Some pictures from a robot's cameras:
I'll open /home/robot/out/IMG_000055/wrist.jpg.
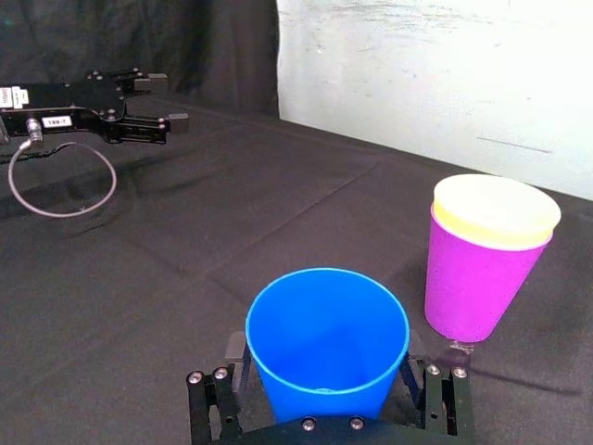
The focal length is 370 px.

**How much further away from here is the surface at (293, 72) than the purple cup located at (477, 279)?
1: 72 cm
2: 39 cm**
1: 72 cm

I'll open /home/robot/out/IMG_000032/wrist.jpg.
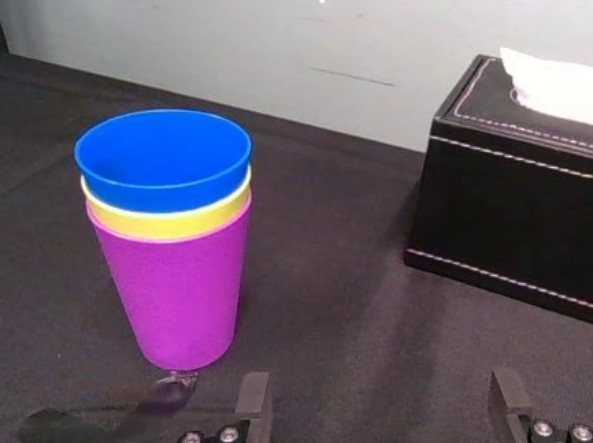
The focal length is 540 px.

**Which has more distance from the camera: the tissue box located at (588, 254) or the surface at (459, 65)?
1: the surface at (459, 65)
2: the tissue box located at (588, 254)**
1: the surface at (459, 65)

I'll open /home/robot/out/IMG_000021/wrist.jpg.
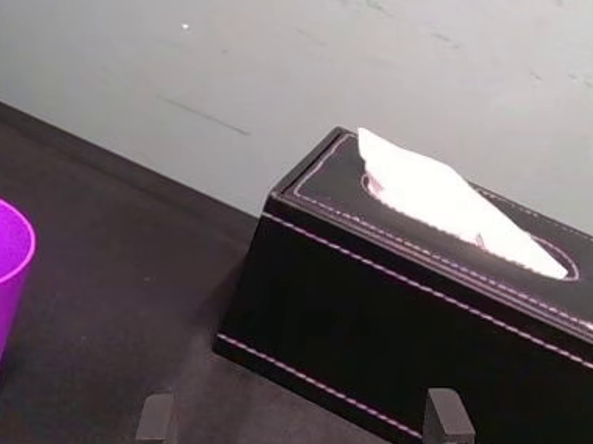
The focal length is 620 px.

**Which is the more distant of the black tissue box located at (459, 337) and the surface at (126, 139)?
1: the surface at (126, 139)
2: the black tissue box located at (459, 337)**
1: the surface at (126, 139)

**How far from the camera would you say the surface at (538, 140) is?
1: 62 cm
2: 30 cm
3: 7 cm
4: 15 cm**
1: 62 cm

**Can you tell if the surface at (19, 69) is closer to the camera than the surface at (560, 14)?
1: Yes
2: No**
2: No

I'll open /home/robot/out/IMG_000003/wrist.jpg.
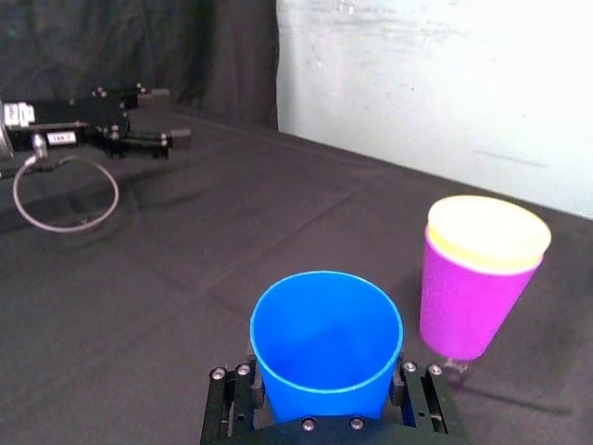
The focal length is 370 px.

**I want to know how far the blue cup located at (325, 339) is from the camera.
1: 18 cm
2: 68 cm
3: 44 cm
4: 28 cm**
1: 18 cm

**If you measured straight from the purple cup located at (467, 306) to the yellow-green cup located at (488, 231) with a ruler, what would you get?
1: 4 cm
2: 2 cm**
1: 4 cm

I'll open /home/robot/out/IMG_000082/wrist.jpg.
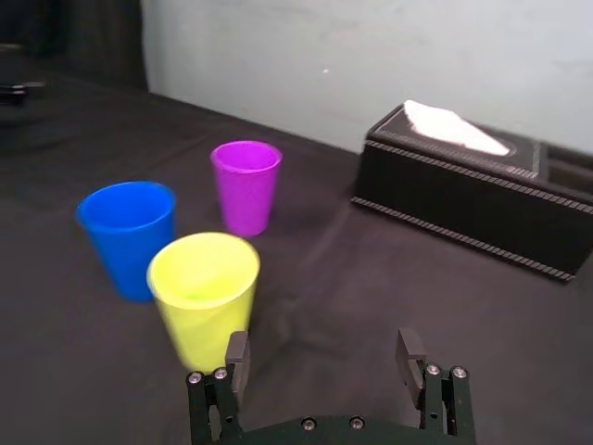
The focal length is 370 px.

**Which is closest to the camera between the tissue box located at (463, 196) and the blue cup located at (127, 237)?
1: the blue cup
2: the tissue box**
1: the blue cup

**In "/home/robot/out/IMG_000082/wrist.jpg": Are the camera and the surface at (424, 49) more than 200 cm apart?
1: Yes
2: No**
2: No

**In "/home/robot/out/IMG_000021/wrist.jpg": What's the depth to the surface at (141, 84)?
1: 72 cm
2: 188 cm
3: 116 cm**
1: 72 cm

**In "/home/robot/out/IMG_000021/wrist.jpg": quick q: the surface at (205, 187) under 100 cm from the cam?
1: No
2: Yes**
2: Yes

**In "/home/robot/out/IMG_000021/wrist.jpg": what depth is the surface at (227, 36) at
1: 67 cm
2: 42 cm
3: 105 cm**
1: 67 cm

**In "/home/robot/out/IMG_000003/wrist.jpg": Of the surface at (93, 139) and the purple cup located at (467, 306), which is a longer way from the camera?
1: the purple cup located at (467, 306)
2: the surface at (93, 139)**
2: the surface at (93, 139)

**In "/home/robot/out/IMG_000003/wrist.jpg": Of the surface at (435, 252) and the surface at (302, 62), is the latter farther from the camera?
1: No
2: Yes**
2: Yes

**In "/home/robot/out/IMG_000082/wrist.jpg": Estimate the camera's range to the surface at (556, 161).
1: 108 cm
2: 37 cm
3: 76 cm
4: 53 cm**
2: 37 cm

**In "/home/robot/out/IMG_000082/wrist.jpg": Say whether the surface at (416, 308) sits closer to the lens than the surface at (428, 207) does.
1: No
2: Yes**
2: Yes

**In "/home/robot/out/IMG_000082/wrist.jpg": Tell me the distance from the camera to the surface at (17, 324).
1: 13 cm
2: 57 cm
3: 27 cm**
3: 27 cm

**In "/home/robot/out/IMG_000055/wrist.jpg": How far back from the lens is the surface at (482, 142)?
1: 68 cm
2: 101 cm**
1: 68 cm

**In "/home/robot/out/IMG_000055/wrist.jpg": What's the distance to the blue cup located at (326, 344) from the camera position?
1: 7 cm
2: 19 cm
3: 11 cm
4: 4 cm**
2: 19 cm

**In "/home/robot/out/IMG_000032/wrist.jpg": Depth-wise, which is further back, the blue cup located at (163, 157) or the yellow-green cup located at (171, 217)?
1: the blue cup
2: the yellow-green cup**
1: the blue cup

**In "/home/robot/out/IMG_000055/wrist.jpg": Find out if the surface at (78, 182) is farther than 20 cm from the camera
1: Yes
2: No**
1: Yes

